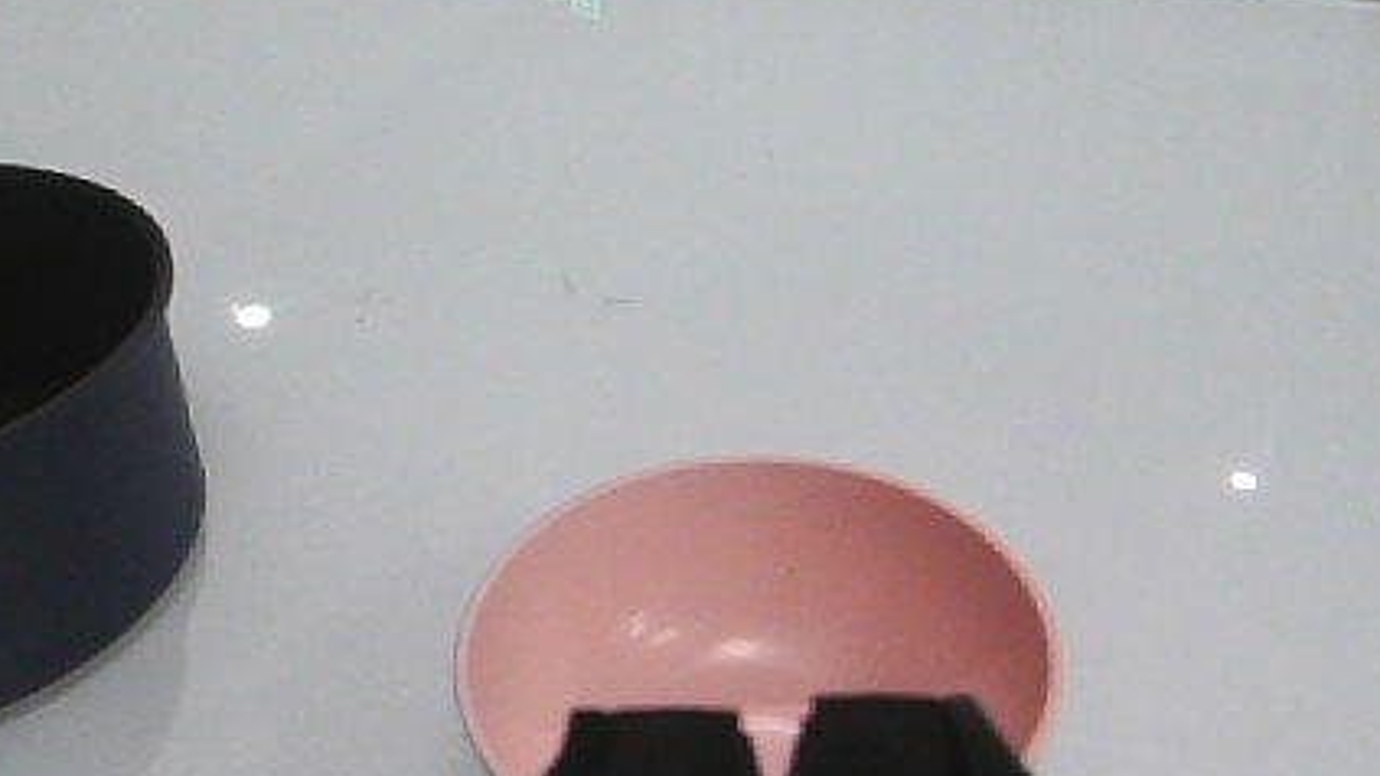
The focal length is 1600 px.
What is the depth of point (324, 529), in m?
0.479
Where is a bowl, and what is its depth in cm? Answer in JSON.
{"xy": [751, 588], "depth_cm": 40.5}
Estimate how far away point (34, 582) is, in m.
0.404
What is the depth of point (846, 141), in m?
0.698
